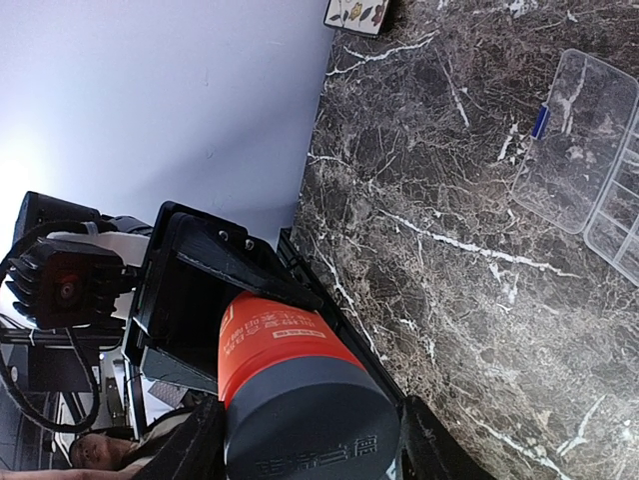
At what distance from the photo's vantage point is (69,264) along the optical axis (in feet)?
0.374

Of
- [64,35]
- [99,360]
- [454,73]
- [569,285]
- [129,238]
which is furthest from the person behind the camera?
[99,360]

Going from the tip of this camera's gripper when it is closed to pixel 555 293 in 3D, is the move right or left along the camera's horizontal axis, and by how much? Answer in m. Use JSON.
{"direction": "right", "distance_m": 0.202}

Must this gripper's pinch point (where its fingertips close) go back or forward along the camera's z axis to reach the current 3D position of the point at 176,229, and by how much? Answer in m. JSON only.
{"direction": "forward", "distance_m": 0.076}

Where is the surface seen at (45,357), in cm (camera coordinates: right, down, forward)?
(-71.6, 31.5, 69.7)

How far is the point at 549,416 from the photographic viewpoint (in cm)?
21.8

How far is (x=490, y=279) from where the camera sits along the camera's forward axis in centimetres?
29.3

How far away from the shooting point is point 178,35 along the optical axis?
0.509 metres

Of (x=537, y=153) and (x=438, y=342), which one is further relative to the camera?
(x=438, y=342)

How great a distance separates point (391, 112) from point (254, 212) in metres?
0.392

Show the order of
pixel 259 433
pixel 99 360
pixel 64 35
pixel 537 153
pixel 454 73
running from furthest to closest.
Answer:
pixel 99 360 → pixel 64 35 → pixel 454 73 → pixel 537 153 → pixel 259 433

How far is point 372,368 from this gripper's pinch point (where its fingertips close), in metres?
0.398

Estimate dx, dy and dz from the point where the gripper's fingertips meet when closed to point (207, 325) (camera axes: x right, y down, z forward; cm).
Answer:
(-6.4, 0.0, 10.7)

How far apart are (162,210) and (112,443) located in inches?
37.25

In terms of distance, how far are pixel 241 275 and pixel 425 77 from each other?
345 mm

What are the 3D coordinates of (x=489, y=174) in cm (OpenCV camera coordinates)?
(17.3, -6.4, 29.4)

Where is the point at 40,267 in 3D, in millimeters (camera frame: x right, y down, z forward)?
(-101, 10, 100)

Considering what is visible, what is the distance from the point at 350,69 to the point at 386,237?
29.1 centimetres

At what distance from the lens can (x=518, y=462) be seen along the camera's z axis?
0.769 ft

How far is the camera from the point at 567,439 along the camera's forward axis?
0.196 meters

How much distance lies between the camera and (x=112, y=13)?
0.441m

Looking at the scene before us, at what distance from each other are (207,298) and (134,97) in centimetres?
51.5

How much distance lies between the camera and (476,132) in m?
0.304

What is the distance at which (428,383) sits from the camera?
35.8 centimetres

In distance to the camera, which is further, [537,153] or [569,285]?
[537,153]

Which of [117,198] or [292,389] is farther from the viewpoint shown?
[117,198]

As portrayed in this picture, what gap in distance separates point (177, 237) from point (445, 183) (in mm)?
286
